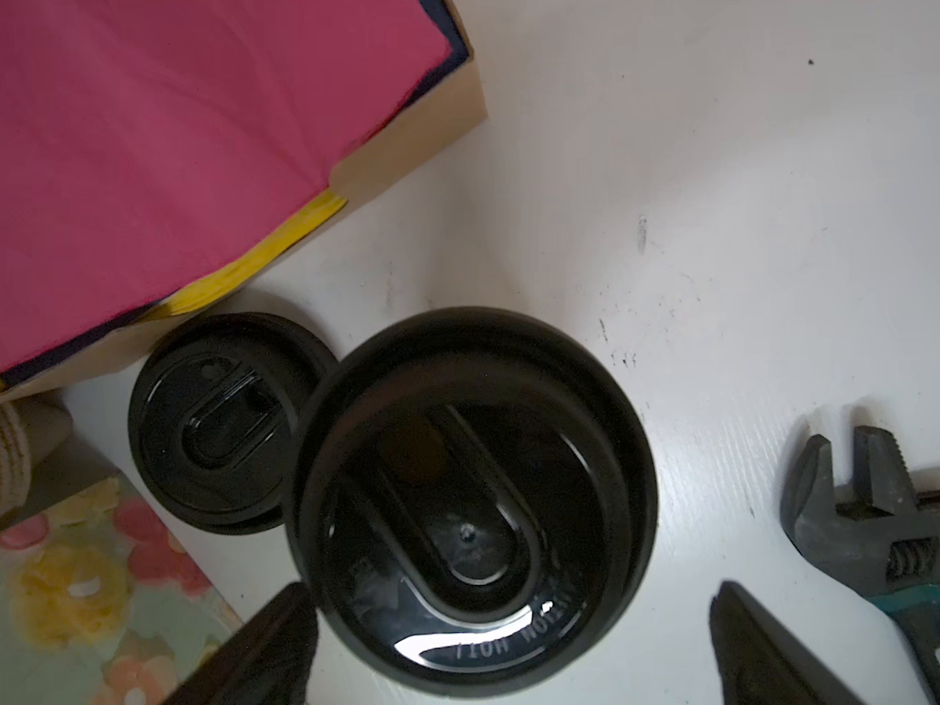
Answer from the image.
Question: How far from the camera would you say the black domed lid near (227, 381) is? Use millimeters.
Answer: 190

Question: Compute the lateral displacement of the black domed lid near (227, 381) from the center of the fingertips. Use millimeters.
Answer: left 116

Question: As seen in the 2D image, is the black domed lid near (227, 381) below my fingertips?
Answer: no

